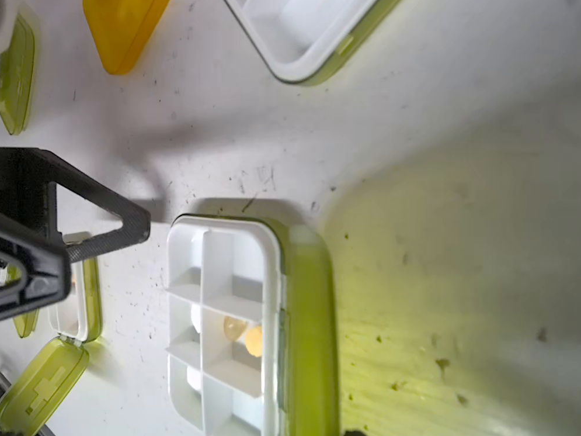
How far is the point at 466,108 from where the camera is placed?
0.414 ft

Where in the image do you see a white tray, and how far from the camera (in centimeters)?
(221, 344), 16.8 centimeters

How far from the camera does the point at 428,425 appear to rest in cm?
13.6

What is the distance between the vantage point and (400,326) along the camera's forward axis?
0.456 ft

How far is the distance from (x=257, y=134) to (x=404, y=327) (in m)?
0.087

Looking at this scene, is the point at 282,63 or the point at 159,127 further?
the point at 159,127

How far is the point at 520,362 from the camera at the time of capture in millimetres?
122

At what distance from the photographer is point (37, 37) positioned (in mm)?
307

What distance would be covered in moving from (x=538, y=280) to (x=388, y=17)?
0.081m

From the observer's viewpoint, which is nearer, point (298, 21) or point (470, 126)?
point (470, 126)

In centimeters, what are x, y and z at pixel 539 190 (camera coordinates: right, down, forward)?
(5.9, -0.6, 11.9)

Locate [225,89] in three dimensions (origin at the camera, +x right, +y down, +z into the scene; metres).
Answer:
(-0.030, -0.054, 0.177)

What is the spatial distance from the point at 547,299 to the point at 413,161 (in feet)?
0.152

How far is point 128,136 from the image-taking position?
226 mm

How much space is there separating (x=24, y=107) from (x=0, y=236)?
292mm

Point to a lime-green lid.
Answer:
[308, 397]

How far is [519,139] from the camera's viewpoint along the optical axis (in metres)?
0.120

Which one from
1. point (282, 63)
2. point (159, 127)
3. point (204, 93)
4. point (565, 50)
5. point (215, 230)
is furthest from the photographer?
point (159, 127)

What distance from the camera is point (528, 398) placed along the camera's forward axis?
122mm
